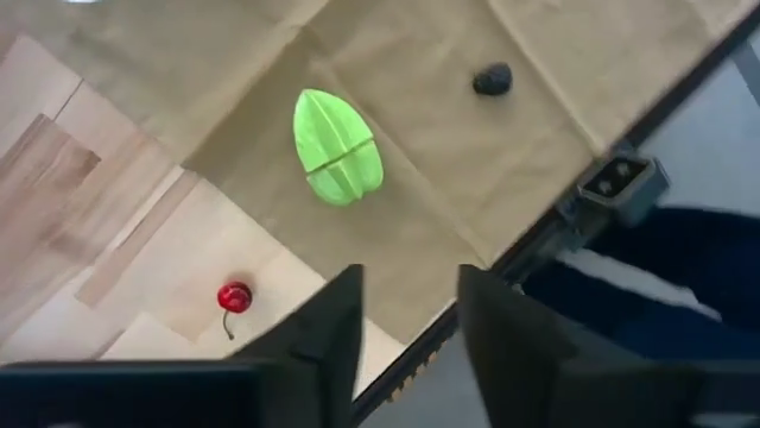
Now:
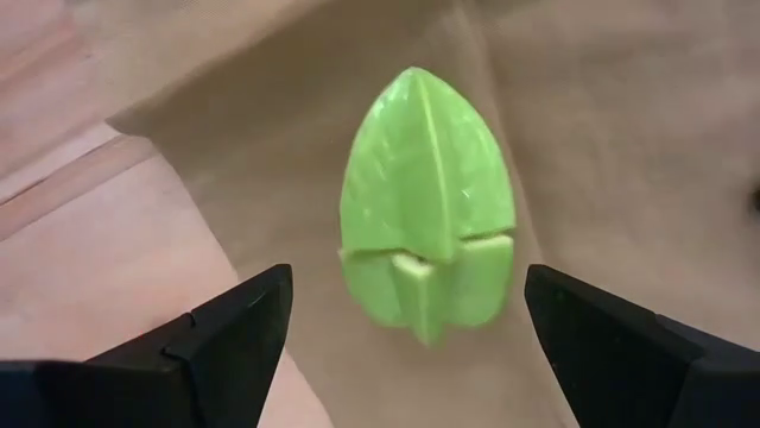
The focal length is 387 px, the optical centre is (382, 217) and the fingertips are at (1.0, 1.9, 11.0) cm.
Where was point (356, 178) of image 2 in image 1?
[300, 140]
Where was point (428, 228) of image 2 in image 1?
[337, 148]
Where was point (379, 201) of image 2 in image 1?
[312, 144]
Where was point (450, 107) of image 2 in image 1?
[326, 99]
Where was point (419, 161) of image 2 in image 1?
[322, 123]
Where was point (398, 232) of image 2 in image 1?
[326, 155]
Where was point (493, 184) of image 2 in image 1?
[356, 121]
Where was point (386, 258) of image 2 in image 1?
[325, 168]
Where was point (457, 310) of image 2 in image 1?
[366, 182]
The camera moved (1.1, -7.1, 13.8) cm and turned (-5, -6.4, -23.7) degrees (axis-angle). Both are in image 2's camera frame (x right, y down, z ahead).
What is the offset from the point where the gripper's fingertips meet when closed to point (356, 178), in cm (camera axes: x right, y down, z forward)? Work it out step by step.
In image 1: (300, 140)
Lens distortion: small
Corrected for the turn = (300, 140) rotated by (5, 6.4, 23.7) degrees = (387, 88)
Disparity in y = 88 - 178 = -90 px
Pixels from centre = 88 - 217 = -129 px
Depth = (focal length * move down - pixels from centre * move ahead) / disparity = (387 * (-7.1) - (-129) * 13.8) / (-90) = (-2747.7 - (-1780.2)) / (-90) = -967.5 / (-90) = 10.8 cm
Right of the camera = (x - centre x) * depth / focal length = (356 - 382) * 10.8 / 387 = -0.7 cm
Down from the camera = (y - centre y) * depth / focal length = (178 - 217) * 10.8 / 387 = -1.1 cm
Offset = (right, down, depth) - fingertips = (-0.7, -1.1, 10.8) - (1.0, 1.9, 11.0) = (-1.7, -3.0, -0.2) cm
Between the fingers? no
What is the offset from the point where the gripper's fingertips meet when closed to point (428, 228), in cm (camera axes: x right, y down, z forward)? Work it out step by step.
In image 1: (337, 148)
Lens distortion: small
Corrected for the turn = (337, 148) rotated by (5, 6.4, 23.7) degrees = (418, 110)
Disparity in y = 110 - 228 = -118 px
Pixels from centre = 110 - 217 = -107 px
Depth = (focal length * move down - pixels from centre * move ahead) / disparity = (387 * (-7.1) - (-107) * 13.8) / (-118) = (-2747.7 - (-1476.6)) / (-118) = -1271.1 / (-118) = 10.8 cm
Right of the camera = (x - centre x) * depth / focal length = (428 - 382) * 10.8 / 387 = 1.3 cm
Down from the camera = (y - centre y) * depth / focal length = (228 - 217) * 10.8 / 387 = 0.3 cm
Offset = (right, down, depth) - fingertips = (1.3, 0.3, 10.8) - (1.0, 1.9, 11.0) = (0.3, -1.6, -0.2) cm
Between the fingers? maybe
